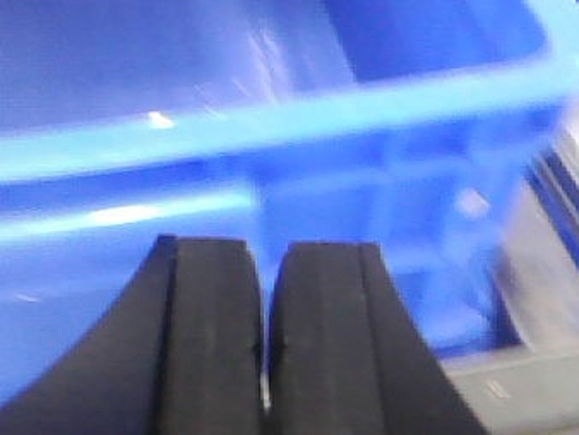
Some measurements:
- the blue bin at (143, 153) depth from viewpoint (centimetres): 21.5
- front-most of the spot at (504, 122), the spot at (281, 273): spot at (281, 273)
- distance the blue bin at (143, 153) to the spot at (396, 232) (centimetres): 9.9
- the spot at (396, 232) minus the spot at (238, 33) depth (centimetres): -21.3
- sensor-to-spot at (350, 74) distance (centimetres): 47.0
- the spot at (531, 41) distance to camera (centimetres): 25.8
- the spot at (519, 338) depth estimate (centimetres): 36.4
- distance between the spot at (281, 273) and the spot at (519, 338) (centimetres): 27.4
